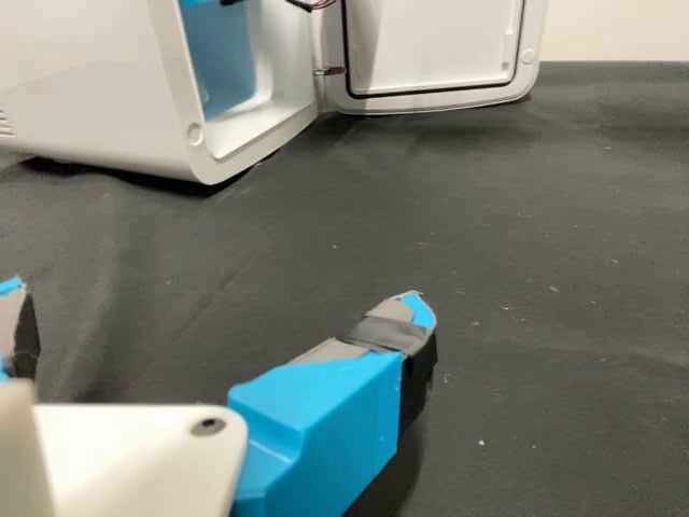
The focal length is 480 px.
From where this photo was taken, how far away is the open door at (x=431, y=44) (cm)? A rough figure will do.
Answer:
58 cm
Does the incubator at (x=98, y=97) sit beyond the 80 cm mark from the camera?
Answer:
No
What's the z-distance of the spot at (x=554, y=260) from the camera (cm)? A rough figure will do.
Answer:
32 cm
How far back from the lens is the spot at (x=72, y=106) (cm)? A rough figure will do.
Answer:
44 cm
